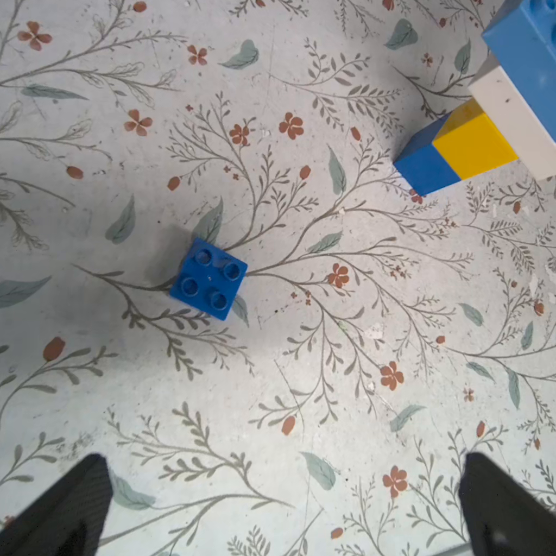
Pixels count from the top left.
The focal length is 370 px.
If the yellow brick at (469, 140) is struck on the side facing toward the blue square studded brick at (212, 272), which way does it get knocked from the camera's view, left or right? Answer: right
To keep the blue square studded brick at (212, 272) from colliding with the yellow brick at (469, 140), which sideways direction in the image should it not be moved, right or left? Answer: right
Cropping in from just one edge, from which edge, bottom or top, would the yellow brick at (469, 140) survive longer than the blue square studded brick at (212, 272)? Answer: bottom
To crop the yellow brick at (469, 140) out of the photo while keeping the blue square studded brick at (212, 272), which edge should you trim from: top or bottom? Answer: top
